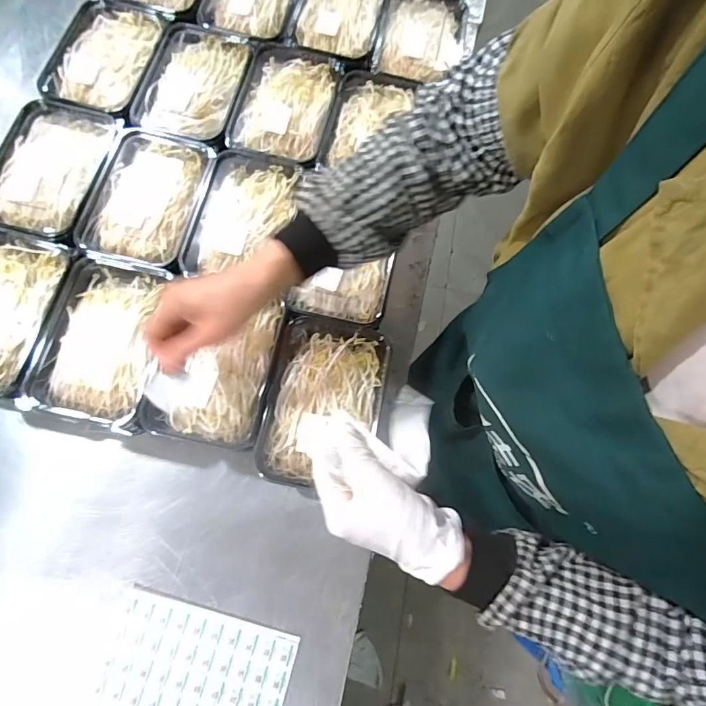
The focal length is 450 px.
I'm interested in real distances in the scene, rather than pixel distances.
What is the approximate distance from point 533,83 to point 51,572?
0.675 metres

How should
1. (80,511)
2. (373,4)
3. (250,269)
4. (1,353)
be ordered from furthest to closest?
(373,4), (80,511), (1,353), (250,269)

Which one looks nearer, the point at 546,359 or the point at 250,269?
the point at 546,359

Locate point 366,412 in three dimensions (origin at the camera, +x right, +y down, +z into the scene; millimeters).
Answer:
(14, 64, 485)

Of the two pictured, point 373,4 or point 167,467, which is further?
point 373,4

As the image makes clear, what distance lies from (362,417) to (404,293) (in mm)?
243

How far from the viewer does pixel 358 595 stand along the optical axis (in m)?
0.544

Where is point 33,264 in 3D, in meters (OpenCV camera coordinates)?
(-0.366, -0.102, 0.504)

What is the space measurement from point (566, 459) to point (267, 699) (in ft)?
1.502

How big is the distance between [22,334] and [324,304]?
32.8 cm

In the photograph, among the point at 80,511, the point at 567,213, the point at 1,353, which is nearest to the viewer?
the point at 567,213

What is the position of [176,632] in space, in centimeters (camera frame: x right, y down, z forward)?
(-20.5, 32.4, 51.7)

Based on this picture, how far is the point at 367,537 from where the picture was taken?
325mm

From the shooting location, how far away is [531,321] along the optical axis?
28.6 cm

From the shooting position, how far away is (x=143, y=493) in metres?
0.554

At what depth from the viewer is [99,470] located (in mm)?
556

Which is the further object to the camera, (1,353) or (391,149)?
(1,353)

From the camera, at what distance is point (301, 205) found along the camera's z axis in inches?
14.75

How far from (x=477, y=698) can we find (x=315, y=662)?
39.85 inches

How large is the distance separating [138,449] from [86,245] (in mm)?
255

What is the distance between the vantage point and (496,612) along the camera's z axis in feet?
1.033

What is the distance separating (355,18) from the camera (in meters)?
0.648

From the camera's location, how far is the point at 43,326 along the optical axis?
48.3 cm
